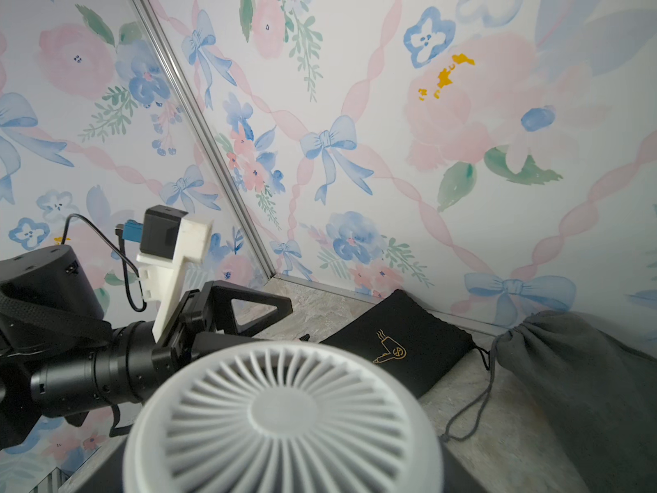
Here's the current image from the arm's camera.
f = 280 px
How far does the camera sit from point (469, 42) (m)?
~0.357 meters
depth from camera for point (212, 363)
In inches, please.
~3.1 inches
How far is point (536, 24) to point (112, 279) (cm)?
~90.2 centimeters
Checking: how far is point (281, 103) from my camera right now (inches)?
~22.7 inches
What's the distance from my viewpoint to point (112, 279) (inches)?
~25.8 inches
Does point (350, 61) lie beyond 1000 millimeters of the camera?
nope
